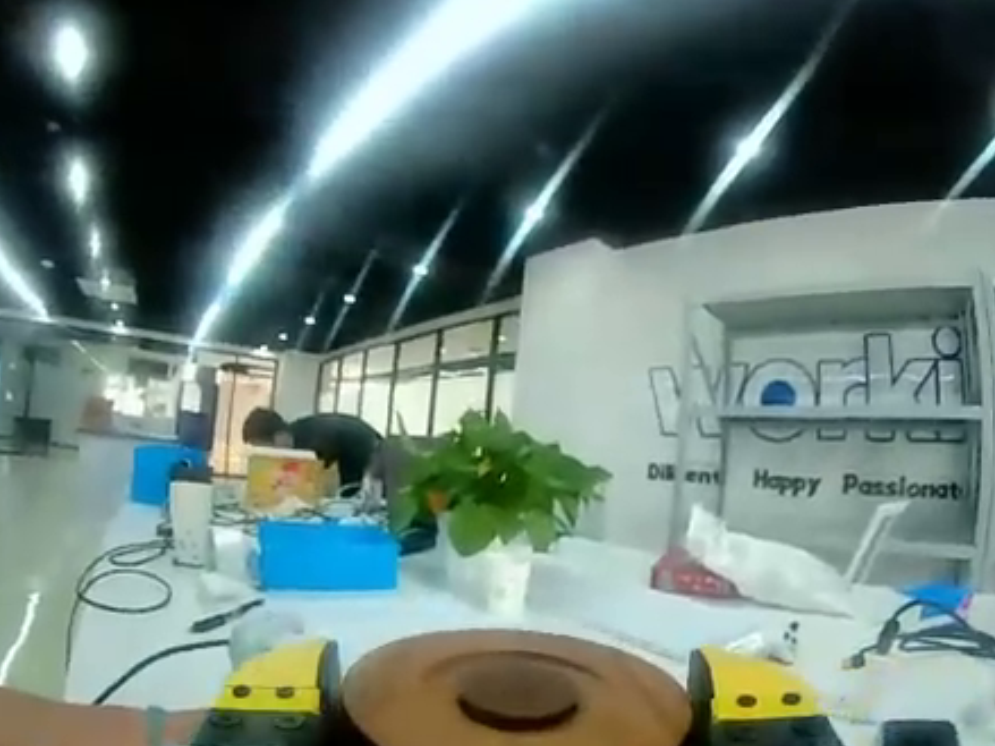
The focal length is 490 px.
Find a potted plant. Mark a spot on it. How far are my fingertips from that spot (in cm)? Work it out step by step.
Where the fingertips would meet: pixel (570, 618), depth ≈ 12.8 cm
Potted plant: pixel (506, 493), depth ≈ 77.5 cm
Forward = object depth − fingertip depth = 77.5 − 12.8 = 64.7 cm
Right of the fingertips ≈ -5.0 cm
Down from the fingertips ≈ 6.0 cm
Straight-line distance = √(forward² + right² + down²) = √(64.7² + (-5.0)² + 6.0²) = 65.2 cm
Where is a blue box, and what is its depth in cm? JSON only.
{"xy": [316, 556], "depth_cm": 65.2}
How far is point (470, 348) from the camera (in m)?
5.196
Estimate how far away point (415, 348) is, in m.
5.831
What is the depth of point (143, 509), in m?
0.896
